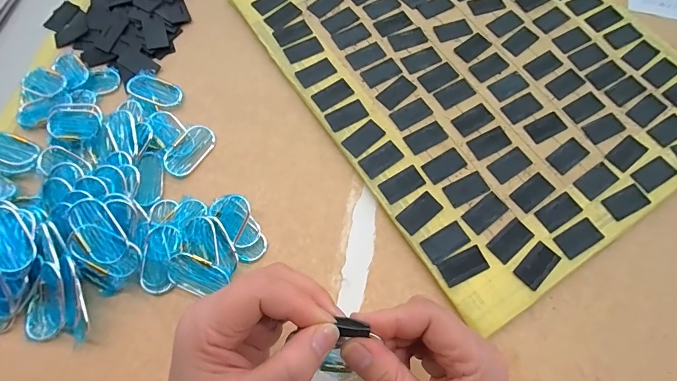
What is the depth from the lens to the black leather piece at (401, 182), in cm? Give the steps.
Opposite edges: (383, 195), (419, 173)
Physical size across the line of sight: about 4.1 cm
Size in the image = sqrt((419 - 383)^2 + (195 - 173)^2) = 42 px
Focal length: about 370 px
Depth = focal length * physical size / size in the image = 370 * 4.1 / 42 = 36.1 cm
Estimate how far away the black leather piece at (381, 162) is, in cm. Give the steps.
Opposite edges: (364, 171), (397, 148)
Physical size across the line of sight: about 4.1 cm
Size in the image = sqrt((397 - 364)^2 + (171 - 148)^2) = 40 px
Depth = focal length * physical size / size in the image = 370 * 4.1 / 40 = 37.9 cm
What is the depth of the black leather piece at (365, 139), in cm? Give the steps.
Opposite edges: (348, 151), (378, 126)
Physical size across the line of sight: about 4.1 cm
Size in the image = sqrt((378 - 348)^2 + (151 - 126)^2) = 39 px
Depth = focal length * physical size / size in the image = 370 * 4.1 / 39 = 38.9 cm
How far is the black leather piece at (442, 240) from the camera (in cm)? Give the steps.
Opposite edges: (426, 254), (462, 230)
Physical size across the line of sight: about 4.0 cm
Size in the image = sqrt((462 - 426)^2 + (254 - 230)^2) = 43 px
Depth = focal length * physical size / size in the image = 370 * 4.0 / 43 = 34.4 cm
